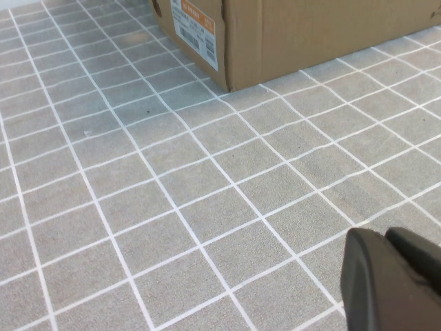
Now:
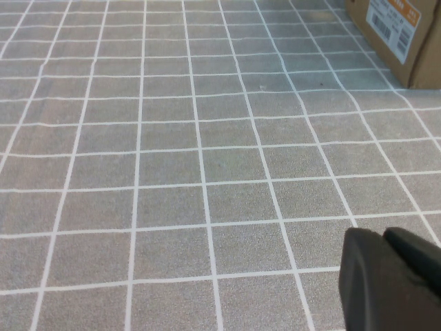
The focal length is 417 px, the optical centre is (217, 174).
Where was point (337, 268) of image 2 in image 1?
[197, 307]
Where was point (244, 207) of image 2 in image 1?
[88, 277]
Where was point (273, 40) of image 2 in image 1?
[91, 76]
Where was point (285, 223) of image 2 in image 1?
[135, 280]
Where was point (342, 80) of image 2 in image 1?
[168, 101]
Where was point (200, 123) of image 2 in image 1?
[25, 195]
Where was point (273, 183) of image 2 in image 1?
[116, 237]
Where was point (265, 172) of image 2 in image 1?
[106, 228]
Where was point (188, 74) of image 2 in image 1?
[3, 141]
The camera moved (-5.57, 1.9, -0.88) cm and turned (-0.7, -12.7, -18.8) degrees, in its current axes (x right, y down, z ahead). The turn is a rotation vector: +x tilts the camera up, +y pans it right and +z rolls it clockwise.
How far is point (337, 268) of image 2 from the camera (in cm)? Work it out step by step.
Match in image 1: (197, 307)
Lens distortion: small
With the camera's turn undone = (197, 307) rotated by (0.7, 12.7, 18.8) degrees = (247, 303)
Shift in x = 247 - 337 = -90 px
Pixels from centre = 247 - 217 = 30 px
Depth = (focal length * move right - pixels from centre * move ahead) / shift = (417 * (-5.57) - 30 * (-0.88)) / (-90) = (-2322.69 - (-26.4)) / (-90) = -2296.29 / (-90) = 25.5 cm
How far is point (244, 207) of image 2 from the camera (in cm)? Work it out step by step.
Match in image 1: (88, 277)
Lens distortion: small
With the camera's turn undone = (88, 277) rotated by (0.7, 12.7, 18.8) degrees = (159, 237)
Shift in x = 159 - 244 = -85 px
Pixels from centre = 159 - 217 = -58 px
Depth = (focal length * move right - pixels from centre * move ahead) / shift = (417 * (-5.57) - (-58) * (-0.88)) / (-85) = (-2322.69 - 51.04) / (-85) = -2373.73 / (-85) = 27.9 cm
